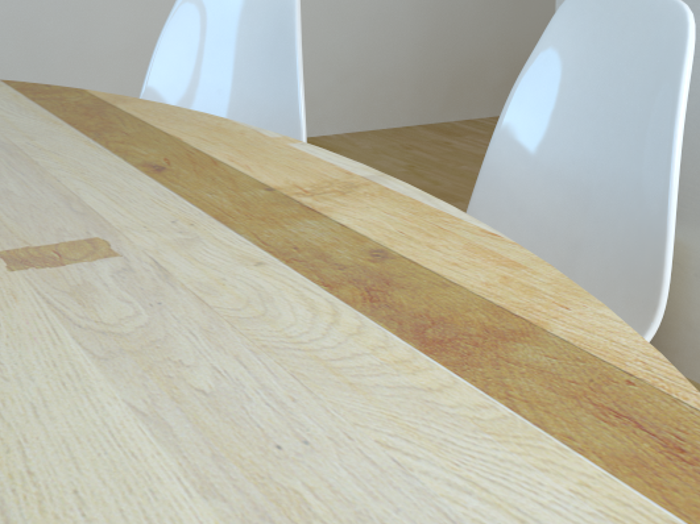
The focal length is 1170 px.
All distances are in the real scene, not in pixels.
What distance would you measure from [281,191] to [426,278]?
0.31m

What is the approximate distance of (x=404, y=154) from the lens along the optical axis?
4686mm

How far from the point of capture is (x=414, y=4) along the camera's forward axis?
5.10 metres

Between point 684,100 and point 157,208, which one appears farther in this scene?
point 684,100

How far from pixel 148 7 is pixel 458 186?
1440 mm

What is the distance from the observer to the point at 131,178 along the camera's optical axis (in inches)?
49.0

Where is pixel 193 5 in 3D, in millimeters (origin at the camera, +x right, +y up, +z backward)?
(-308, 501, -2250)

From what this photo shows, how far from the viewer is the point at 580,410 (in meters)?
0.69

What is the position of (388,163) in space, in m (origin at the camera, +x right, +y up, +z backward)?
(0.15, 0.38, -4.53)

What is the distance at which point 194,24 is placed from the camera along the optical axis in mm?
2252

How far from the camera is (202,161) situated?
4.33ft

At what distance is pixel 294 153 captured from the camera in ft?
4.45

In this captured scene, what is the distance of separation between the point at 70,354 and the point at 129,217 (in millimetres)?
334

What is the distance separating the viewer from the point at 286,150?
1.37 meters

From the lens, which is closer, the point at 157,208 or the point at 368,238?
the point at 368,238

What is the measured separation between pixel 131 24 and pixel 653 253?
11.4ft

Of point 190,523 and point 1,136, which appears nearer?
point 190,523

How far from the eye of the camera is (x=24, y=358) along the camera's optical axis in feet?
2.53

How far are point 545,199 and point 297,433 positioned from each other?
1027mm

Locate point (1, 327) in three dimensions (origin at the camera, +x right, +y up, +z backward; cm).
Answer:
(-24, -4, -83)

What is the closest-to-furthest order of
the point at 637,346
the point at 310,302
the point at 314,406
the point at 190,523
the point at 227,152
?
the point at 190,523 < the point at 314,406 < the point at 637,346 < the point at 310,302 < the point at 227,152

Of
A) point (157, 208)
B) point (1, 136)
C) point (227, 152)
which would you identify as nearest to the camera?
point (157, 208)

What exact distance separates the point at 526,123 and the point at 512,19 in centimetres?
386
